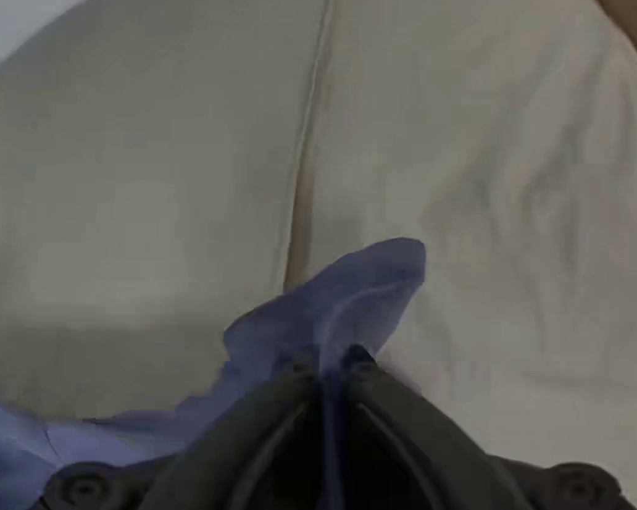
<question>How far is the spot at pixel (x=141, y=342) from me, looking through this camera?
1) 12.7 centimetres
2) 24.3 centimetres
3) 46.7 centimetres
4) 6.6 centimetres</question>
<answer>2) 24.3 centimetres</answer>
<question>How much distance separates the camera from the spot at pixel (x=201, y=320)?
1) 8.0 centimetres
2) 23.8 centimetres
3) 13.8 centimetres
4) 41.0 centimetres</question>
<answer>2) 23.8 centimetres</answer>
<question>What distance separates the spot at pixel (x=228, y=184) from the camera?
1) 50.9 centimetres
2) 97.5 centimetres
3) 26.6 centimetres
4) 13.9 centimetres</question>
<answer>3) 26.6 centimetres</answer>
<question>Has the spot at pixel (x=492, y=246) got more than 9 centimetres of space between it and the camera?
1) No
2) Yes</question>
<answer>2) Yes</answer>
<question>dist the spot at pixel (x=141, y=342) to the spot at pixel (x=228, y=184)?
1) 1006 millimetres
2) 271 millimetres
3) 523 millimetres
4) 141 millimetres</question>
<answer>4) 141 millimetres</answer>
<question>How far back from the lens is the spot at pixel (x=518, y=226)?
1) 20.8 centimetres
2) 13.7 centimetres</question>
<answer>1) 20.8 centimetres</answer>
